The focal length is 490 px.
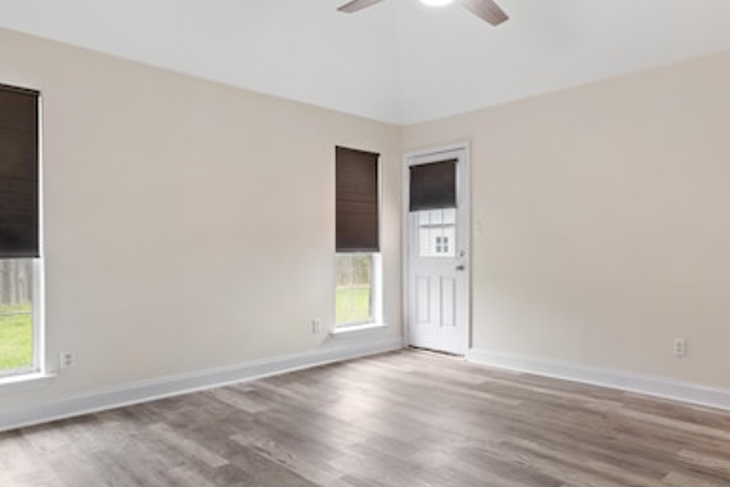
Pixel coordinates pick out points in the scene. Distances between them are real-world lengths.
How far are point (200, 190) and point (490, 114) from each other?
2829mm

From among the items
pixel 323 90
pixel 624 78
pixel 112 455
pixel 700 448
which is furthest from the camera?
pixel 323 90

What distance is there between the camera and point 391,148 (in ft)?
19.2

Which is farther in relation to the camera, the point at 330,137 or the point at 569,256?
the point at 330,137

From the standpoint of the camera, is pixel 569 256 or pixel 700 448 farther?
pixel 569 256

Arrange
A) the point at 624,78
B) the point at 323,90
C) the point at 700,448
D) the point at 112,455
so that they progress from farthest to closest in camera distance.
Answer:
the point at 323,90, the point at 624,78, the point at 112,455, the point at 700,448

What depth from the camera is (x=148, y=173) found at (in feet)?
14.1

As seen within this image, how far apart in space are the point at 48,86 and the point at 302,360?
119 inches

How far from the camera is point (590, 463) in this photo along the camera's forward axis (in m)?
2.57

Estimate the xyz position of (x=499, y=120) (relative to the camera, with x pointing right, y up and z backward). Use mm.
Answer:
(1405, 1257, -4808)

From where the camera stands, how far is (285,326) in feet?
16.5

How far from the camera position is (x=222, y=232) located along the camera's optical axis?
4.69 meters

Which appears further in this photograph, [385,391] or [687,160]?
[385,391]

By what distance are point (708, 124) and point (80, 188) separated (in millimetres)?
4682

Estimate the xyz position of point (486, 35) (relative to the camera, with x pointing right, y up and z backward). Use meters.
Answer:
(1.09, 1.83, -4.14)

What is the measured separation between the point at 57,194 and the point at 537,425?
12.2 ft

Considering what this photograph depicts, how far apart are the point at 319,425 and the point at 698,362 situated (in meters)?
2.85

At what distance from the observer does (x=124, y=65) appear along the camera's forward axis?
13.7ft

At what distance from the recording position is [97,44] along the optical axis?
159 inches

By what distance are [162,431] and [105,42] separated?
282 centimetres

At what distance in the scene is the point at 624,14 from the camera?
3344 millimetres

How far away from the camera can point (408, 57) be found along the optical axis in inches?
195

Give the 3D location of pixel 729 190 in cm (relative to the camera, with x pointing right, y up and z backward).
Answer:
(270, 39, -318)
